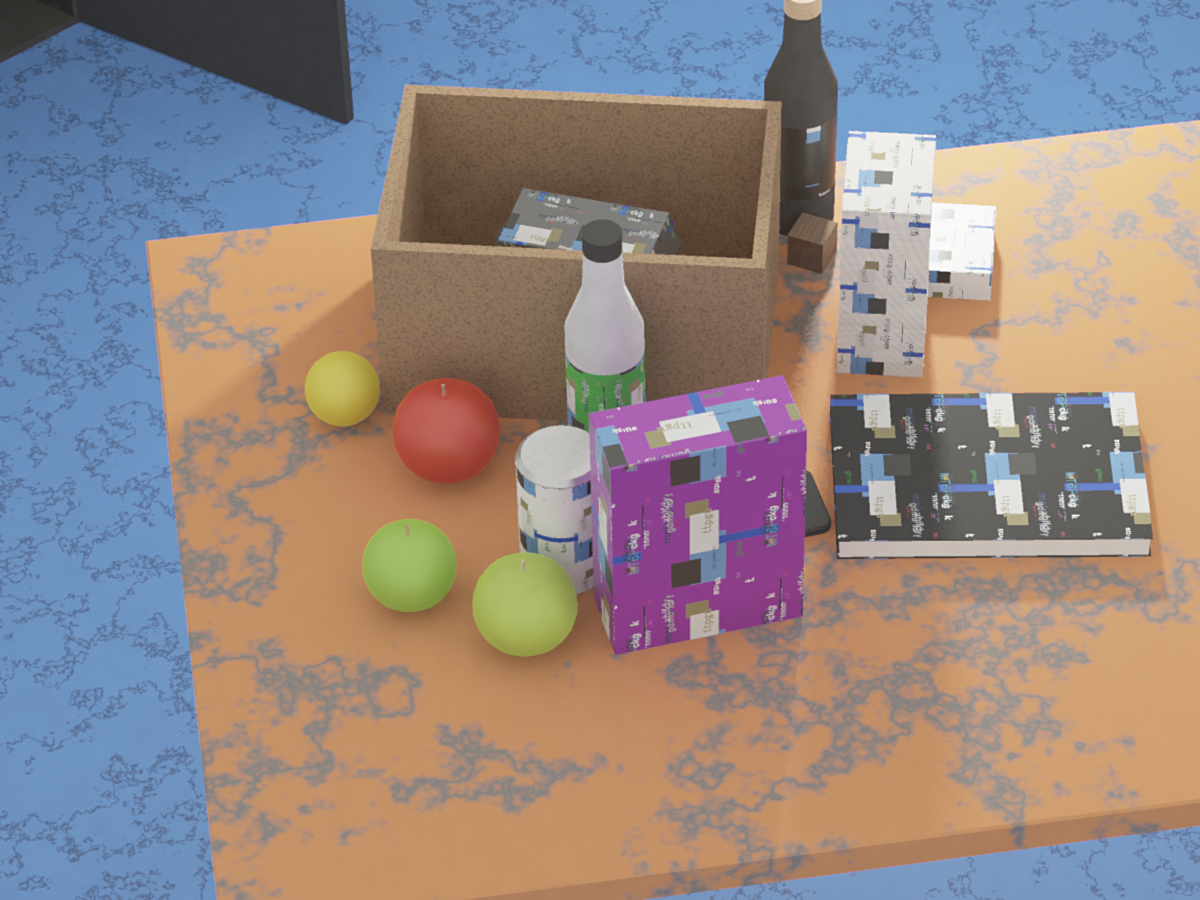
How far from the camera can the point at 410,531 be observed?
2901 millimetres

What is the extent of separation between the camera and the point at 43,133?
14.213ft

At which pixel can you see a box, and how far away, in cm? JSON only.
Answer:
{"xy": [961, 251], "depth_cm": 316.9}

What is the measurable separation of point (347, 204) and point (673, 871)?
63.91 inches

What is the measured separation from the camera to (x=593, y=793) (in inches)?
110.17

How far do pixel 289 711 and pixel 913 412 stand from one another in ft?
1.816

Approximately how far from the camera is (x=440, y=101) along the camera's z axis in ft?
10.204

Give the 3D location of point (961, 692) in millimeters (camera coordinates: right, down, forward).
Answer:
(265, 178, 2862)

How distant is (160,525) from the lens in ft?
12.748

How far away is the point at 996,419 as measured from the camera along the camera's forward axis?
3.041 meters

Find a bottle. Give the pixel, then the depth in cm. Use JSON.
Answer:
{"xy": [804, 115], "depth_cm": 314.1}

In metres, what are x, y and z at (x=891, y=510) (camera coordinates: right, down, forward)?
(0.222, 0.046, 2.971)

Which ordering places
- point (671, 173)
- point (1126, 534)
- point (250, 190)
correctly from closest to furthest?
1. point (1126, 534)
2. point (671, 173)
3. point (250, 190)

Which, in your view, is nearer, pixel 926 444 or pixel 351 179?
pixel 926 444

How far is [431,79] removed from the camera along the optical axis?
4388 mm

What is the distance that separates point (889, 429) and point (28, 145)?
1.575 metres

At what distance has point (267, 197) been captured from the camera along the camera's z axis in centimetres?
424.6

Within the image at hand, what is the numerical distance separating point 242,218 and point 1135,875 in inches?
50.24
